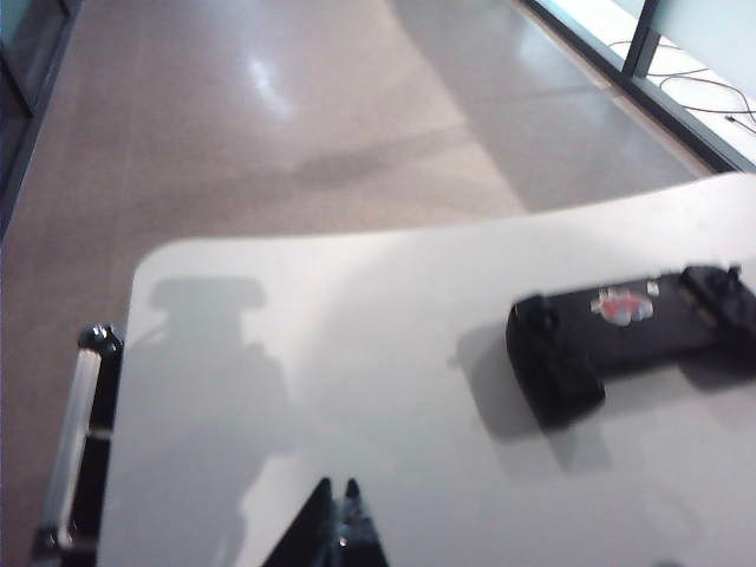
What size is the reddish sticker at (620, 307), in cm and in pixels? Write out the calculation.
Real size ≈ 5.1 cm
Opposite edges: (591, 305), (652, 310)
Apparent size = √((652 − 591)² + (310 − 305)²) = 61 px
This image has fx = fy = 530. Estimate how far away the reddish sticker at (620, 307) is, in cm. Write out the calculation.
Distance = focal length × real size / apparent size = 530 × 5.1 / 61 = 44.3 cm
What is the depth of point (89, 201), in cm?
171.3
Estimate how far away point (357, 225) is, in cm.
163.6
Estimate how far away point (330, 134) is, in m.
1.999
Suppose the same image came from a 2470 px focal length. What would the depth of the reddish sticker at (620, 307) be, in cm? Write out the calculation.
Distance = focal length × real size / apparent size = 2470 × 5.1 / 61 = 206.5 cm
